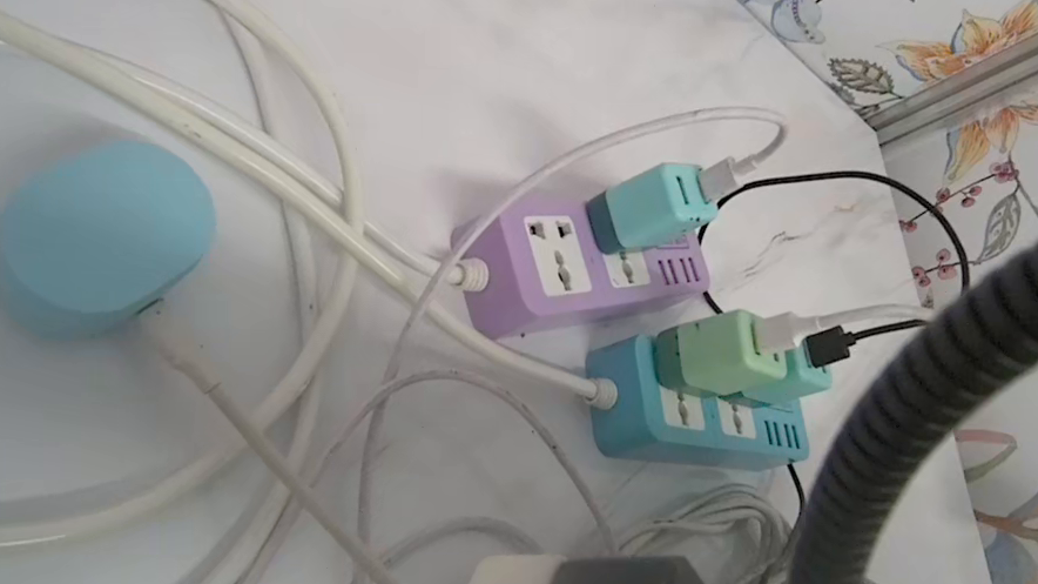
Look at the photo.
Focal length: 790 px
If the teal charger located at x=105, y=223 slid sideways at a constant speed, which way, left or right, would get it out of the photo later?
Right
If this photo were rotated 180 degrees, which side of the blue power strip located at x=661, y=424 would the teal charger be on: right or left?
Right
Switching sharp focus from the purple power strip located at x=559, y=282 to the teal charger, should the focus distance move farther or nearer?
Nearer
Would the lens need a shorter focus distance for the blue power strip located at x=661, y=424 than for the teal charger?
No
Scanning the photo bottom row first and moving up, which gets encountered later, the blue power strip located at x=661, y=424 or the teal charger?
The teal charger
